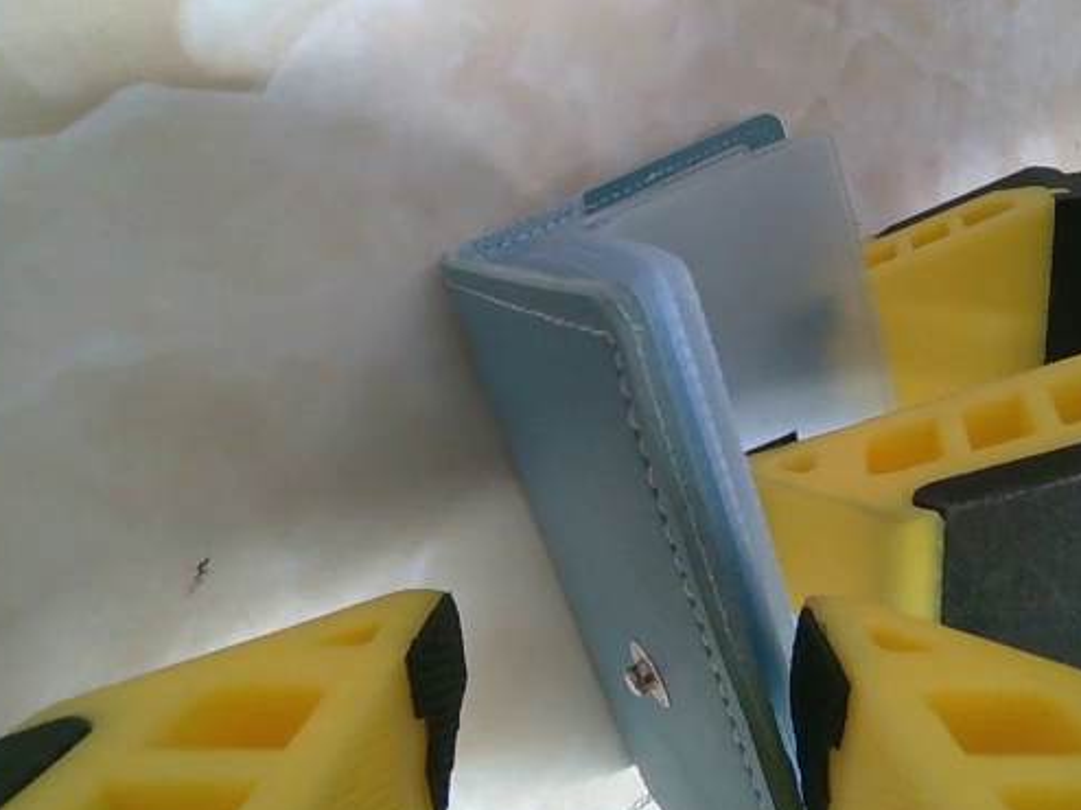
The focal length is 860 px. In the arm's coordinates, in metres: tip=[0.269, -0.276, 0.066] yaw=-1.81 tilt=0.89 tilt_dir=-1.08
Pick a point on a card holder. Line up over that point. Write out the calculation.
Card holder: at (591, 511)
Where the gripper would land: (399, 564)
Error right in the image ~ 0.013 m
Error up in the image ~ 0.010 m
Image right, in the arm's axes = (cos(yaw), sin(yaw)) = (cos(-1.81), sin(-1.81)) = (-0.237, -0.972)
Image up, in the arm's axes = (-sin(yaw), cos(yaw)) = (0.972, -0.237)
Move = error right * image right + error up * image up = 0.013 * (-0.237, -0.972) + 0.010 * (0.972, -0.237) = (0.007, -0.015) m
Goal = tip + move = (0.269, -0.276) + (0.007, -0.015) = (0.276, -0.291) m
Distance to move = sqrt(0.007**2 + (-0.015)**2) = 0.017 m
Lined up to begin with (within 0.02 m)? 0.017 < 0.02, so yes
